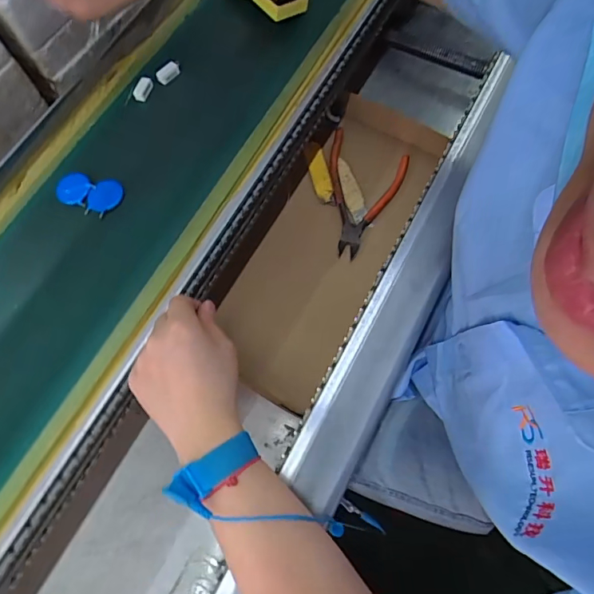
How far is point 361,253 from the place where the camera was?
511 mm

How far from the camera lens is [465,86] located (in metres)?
0.596

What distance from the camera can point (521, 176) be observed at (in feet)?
0.933

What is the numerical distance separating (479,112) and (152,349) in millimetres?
370

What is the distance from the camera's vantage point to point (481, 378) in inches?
12.52

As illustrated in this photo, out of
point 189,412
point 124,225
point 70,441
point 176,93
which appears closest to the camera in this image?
point 189,412

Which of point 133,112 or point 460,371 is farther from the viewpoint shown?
point 133,112

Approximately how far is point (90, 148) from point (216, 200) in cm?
15.1

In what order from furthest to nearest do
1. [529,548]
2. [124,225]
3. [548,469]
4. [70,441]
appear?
[124,225], [70,441], [548,469], [529,548]

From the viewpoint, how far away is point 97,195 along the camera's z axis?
0.418 metres

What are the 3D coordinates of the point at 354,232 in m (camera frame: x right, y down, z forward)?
(0.065, -0.073, 0.513)

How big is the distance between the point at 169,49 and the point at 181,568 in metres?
0.502

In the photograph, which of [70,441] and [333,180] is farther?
[333,180]

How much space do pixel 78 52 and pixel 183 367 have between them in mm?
444

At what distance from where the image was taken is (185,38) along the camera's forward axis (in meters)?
0.462

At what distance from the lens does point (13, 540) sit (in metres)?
0.333

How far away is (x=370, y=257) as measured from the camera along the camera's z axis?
0.511 m

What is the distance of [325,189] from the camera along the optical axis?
1.750ft

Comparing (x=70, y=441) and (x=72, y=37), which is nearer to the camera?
(x=70, y=441)

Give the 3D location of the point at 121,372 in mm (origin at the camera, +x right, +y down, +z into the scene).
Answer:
(-142, 61, 365)

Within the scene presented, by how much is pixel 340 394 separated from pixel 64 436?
214 millimetres

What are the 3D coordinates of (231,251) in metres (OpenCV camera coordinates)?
(-0.064, -0.045, 0.441)

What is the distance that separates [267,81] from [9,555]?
1.661 ft
